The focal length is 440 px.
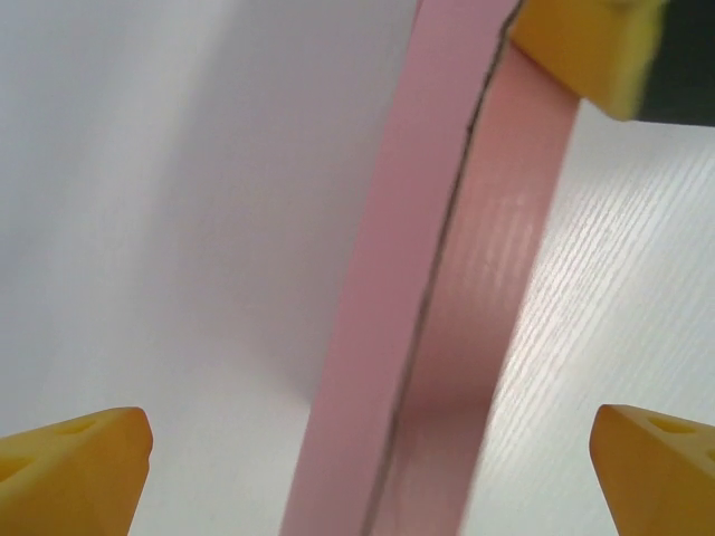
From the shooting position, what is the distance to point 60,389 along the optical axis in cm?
21.4

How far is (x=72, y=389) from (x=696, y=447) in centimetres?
24.4

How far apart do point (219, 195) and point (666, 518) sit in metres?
0.186

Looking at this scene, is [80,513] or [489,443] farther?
[489,443]

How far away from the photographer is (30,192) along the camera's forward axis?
20.1 centimetres

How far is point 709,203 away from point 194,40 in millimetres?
241

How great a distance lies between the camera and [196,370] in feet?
0.693

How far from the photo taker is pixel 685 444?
7.1 centimetres

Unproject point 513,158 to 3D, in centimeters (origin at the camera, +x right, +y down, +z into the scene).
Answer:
(3.3, -2.3, 9.1)

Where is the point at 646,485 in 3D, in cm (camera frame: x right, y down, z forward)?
(5.2, 3.8, 7.7)

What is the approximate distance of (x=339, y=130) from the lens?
0.194m

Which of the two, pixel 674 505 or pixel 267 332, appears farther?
pixel 267 332

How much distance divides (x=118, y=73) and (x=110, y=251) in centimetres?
8.0

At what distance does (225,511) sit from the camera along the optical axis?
22.2cm

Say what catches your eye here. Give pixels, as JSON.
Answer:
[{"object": "paper box", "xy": [447, 292]}]

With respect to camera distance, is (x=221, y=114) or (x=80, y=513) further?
(x=221, y=114)

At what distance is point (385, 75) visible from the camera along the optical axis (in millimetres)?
190

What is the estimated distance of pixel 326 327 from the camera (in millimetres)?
207
